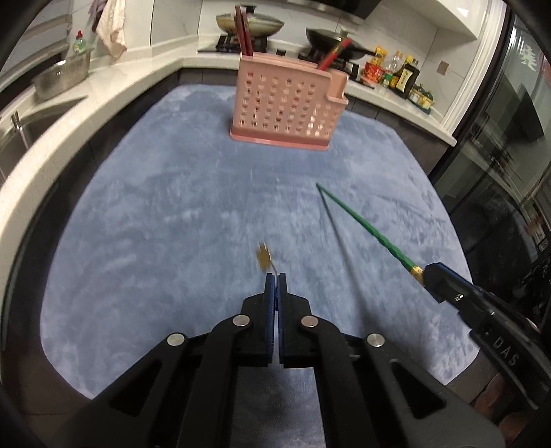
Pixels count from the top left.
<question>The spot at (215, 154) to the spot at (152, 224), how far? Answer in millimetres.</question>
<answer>150</answer>
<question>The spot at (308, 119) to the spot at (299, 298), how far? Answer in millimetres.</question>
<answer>306</answer>
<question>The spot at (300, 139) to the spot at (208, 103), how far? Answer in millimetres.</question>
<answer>239</answer>
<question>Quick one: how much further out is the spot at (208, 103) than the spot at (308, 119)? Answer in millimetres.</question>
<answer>89</answer>
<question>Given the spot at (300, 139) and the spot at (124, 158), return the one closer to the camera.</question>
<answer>spot at (124, 158)</answer>
